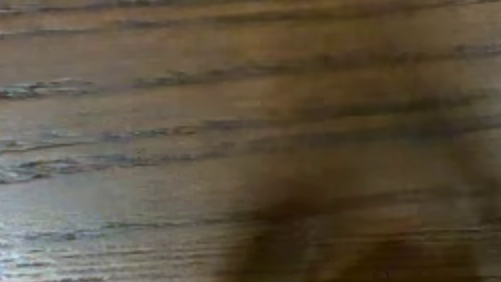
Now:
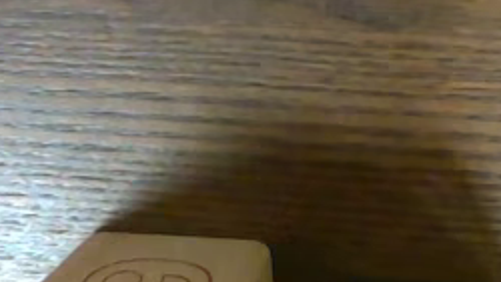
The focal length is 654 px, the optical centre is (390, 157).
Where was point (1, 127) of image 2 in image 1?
out of view
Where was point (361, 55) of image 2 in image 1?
out of view
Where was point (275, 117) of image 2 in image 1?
out of view
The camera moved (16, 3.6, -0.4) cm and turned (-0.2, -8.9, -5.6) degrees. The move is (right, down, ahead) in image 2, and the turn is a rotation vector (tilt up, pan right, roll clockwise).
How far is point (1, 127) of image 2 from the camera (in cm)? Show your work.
Same point in image 1: out of view, so can't triangulate
Depth ≈ 9.8 cm
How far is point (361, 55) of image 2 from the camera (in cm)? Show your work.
Same point in image 1: out of view, so can't triangulate
Depth ≈ 8.9 cm
